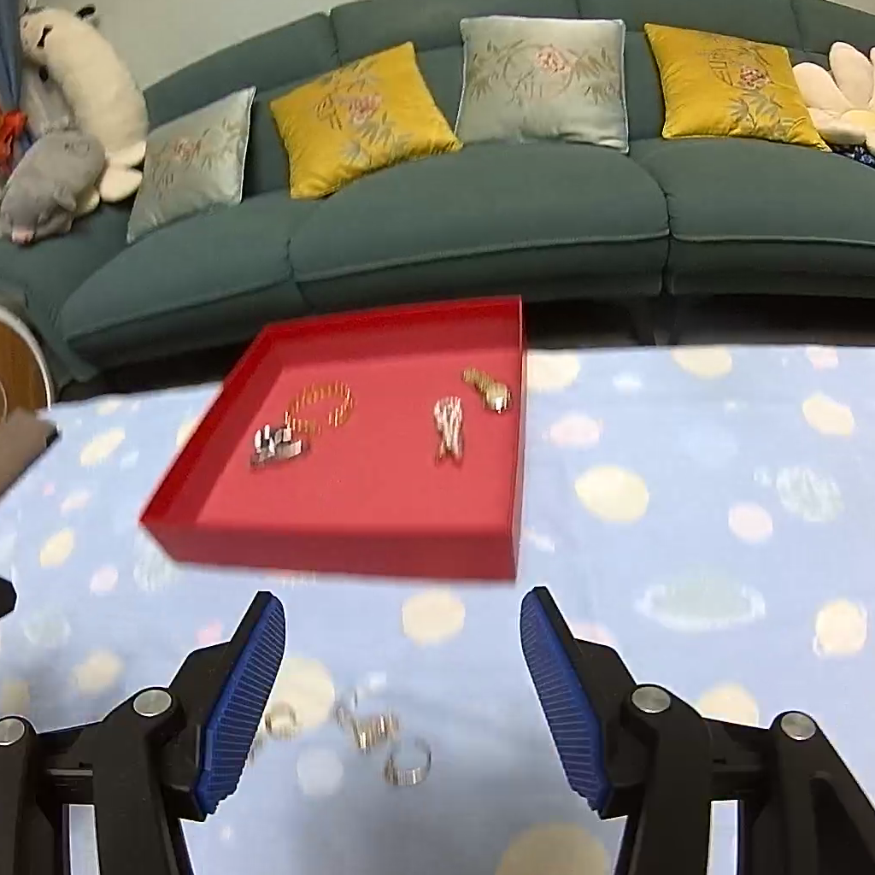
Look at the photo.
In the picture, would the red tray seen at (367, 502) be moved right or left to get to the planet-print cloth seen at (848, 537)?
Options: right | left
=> right
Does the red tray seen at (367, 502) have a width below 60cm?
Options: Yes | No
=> Yes
